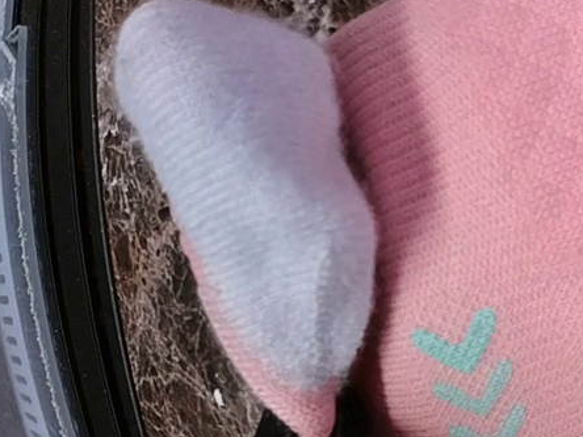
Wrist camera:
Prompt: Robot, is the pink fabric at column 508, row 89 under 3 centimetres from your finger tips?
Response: No.

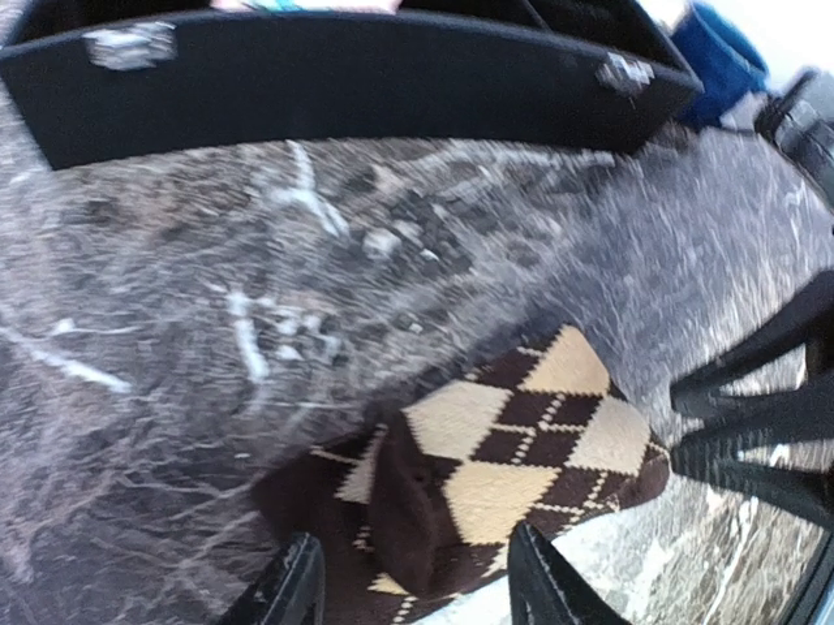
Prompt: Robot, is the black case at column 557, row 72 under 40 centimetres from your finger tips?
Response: Yes.

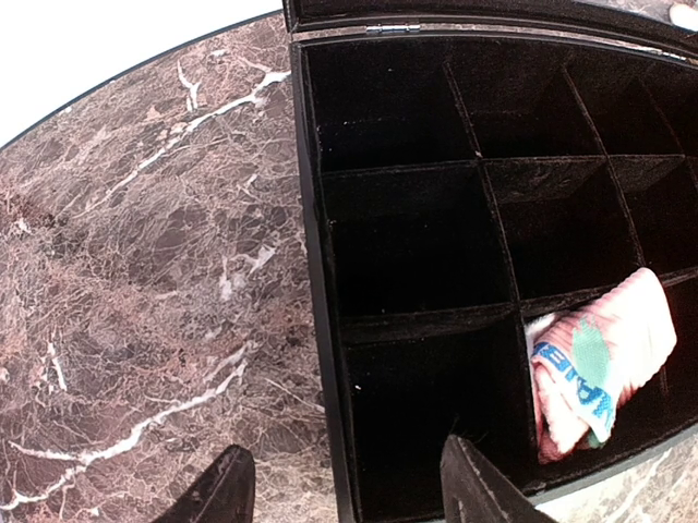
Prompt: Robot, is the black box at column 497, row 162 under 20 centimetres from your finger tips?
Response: Yes.

